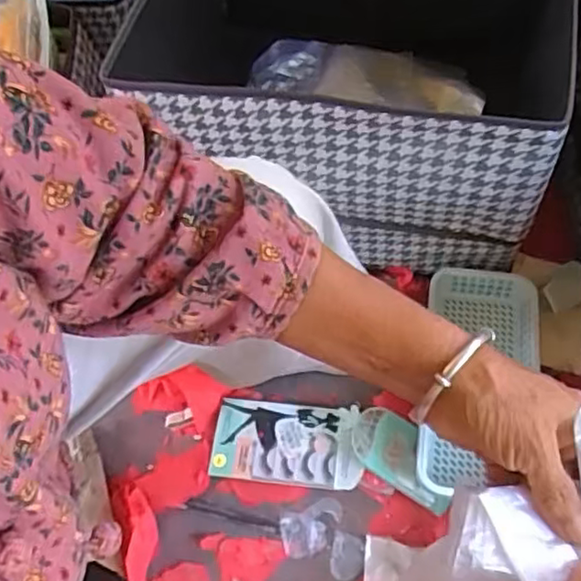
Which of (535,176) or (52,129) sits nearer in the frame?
(52,129)

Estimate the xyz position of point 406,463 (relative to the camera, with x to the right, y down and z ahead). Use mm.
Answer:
(134, 195, 734)

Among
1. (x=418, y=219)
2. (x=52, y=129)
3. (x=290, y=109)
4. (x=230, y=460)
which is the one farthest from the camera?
(x=230, y=460)

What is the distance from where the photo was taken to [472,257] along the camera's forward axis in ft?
2.517

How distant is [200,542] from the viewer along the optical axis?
76.3 centimetres

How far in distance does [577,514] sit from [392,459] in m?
0.434

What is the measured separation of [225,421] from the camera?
0.798m

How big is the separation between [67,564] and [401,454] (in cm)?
47.9

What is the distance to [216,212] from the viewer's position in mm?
331

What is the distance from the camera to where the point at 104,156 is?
30.2cm

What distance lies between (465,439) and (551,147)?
0.309 meters

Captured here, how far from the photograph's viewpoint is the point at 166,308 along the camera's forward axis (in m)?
0.330

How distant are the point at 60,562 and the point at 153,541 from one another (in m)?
0.456

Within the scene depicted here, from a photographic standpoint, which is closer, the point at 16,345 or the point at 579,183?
the point at 16,345

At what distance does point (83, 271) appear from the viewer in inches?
12.39

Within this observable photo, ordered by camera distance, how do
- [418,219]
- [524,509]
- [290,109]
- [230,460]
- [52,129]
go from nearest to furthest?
[52,129]
[524,509]
[290,109]
[418,219]
[230,460]

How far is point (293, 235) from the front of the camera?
0.333 meters

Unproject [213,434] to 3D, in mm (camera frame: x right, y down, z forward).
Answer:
(-90, 173, 797)

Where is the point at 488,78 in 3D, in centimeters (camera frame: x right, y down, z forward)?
(26.3, -28.0, 80.6)

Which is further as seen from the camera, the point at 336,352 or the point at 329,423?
the point at 329,423

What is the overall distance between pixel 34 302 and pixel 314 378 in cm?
55.2

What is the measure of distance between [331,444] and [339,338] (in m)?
0.463

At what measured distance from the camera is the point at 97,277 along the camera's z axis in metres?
0.325
